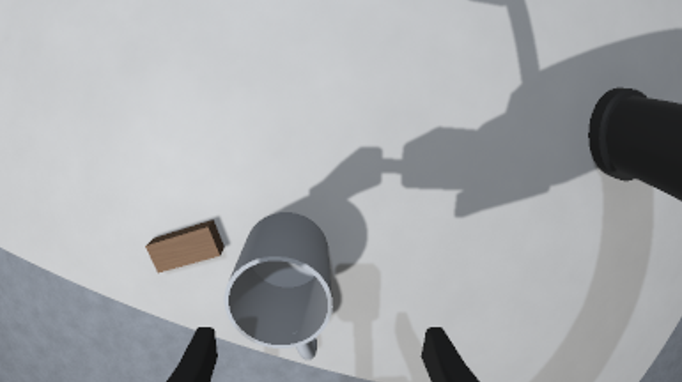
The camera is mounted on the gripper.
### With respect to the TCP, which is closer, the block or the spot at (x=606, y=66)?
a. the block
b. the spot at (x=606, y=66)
a. the block

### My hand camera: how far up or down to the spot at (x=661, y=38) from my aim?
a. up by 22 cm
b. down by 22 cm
a. up by 22 cm

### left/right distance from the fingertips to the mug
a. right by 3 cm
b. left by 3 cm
b. left by 3 cm

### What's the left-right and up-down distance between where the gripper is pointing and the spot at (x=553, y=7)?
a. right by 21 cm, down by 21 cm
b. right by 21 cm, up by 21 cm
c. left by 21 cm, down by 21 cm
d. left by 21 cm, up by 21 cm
b. right by 21 cm, up by 21 cm

